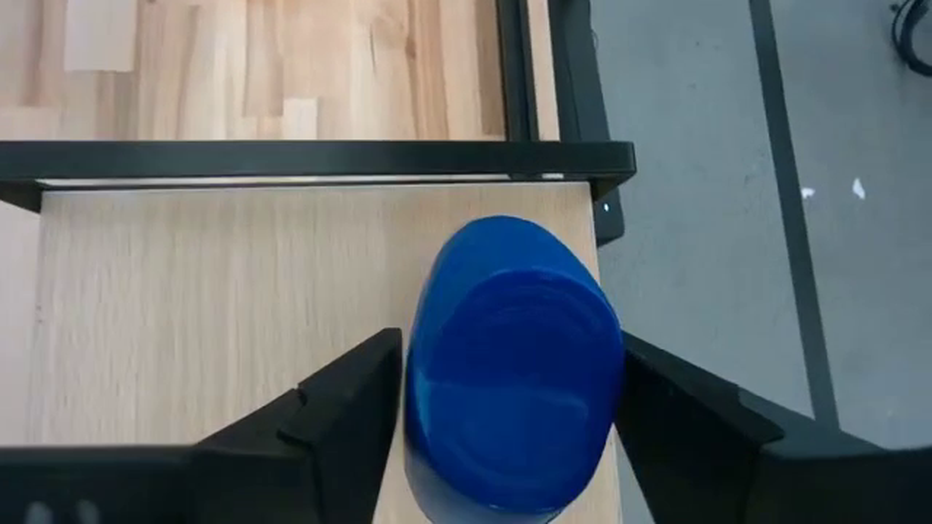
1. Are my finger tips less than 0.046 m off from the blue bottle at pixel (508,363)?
yes
